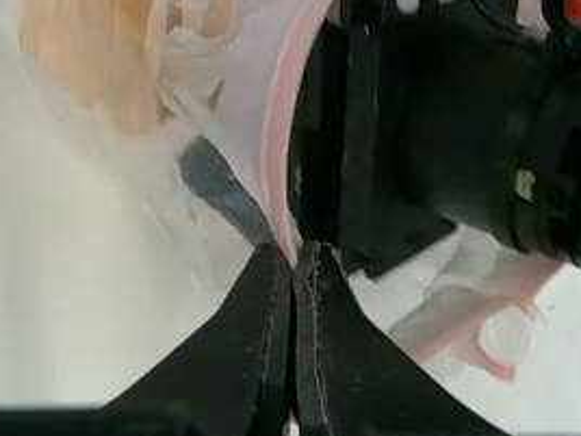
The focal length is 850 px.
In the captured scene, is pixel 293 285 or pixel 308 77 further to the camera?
pixel 308 77

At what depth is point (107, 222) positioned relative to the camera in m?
0.376

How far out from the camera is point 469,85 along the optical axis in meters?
0.221

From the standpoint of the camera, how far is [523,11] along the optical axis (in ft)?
0.834

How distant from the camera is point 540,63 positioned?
21.4 centimetres

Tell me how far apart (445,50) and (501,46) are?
0.015 meters

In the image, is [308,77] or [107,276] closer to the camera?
[308,77]

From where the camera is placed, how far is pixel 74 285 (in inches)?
14.17

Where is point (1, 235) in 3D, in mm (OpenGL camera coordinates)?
(-119, -7, -349)

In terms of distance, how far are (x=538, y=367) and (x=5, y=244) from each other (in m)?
0.304

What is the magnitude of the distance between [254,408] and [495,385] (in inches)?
16.15

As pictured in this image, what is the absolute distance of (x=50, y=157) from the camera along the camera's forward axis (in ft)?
1.216

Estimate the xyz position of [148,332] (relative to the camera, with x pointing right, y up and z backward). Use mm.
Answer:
(-62, -49, -372)

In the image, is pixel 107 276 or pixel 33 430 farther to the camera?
pixel 107 276

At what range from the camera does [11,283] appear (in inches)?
13.66

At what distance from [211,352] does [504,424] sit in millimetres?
399

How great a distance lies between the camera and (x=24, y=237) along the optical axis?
355 millimetres
